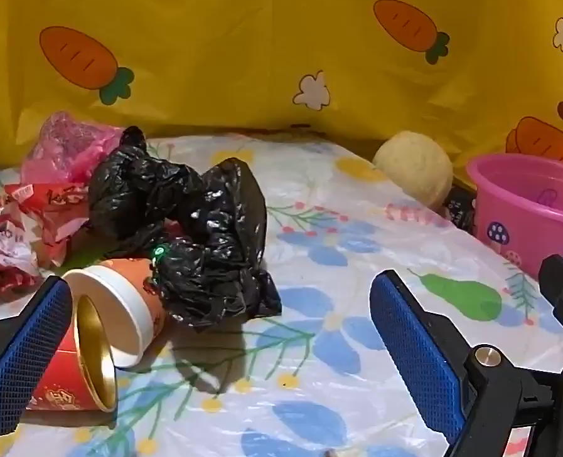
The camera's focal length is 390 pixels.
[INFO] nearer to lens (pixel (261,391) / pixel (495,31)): Pixel (261,391).
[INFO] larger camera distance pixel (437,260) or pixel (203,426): Pixel (437,260).
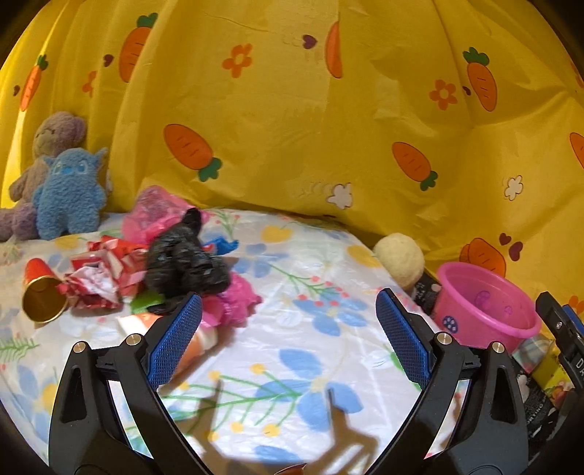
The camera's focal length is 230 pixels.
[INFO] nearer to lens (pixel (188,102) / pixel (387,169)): Pixel (188,102).
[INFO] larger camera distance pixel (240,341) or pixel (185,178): Pixel (185,178).
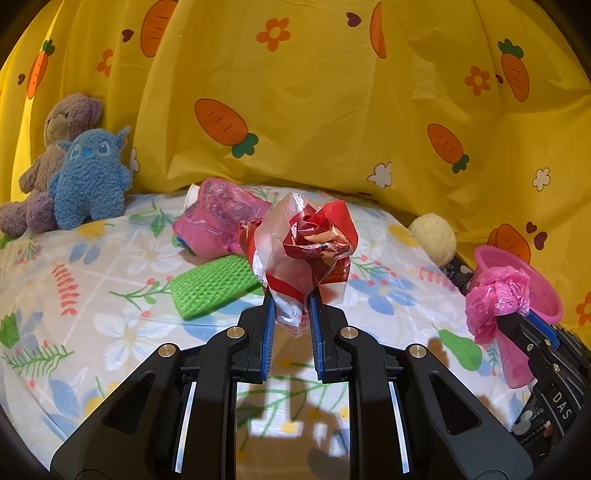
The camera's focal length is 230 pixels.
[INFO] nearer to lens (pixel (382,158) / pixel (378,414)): Pixel (378,414).
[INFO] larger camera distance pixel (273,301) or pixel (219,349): Pixel (273,301).
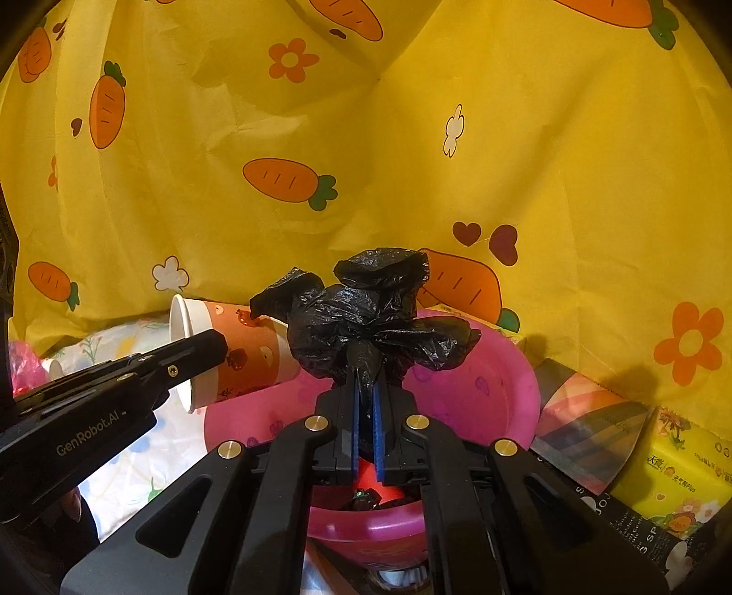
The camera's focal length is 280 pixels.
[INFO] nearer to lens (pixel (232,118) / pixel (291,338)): Pixel (291,338).
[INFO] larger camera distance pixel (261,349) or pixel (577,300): Pixel (577,300).
